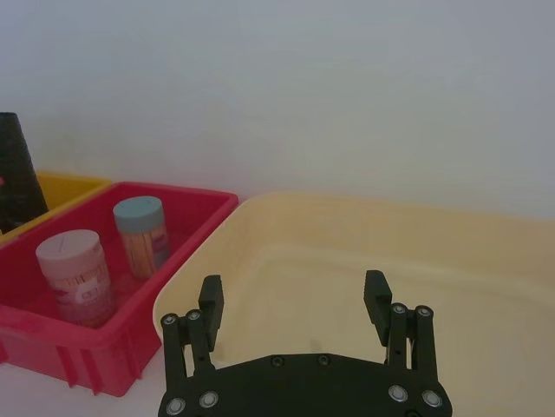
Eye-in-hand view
Of the two, the spot at pixel [464, 388] and the spot at pixel [63, 173], the farther is the spot at pixel [63, 173].
Measured from the camera, the spot at pixel [205, 254] is 11in away.
The camera is separated from the spot at pixel [257, 390] by 4in.
Relative to the camera, the spot at pixel [284, 14] sits at a depth of 13in.
The distance from the camera to the spot at pixel [424, 300] is 13in.
distance from the spot at pixel [63, 173] to the spot at pixel [150, 380] is roughly 15in
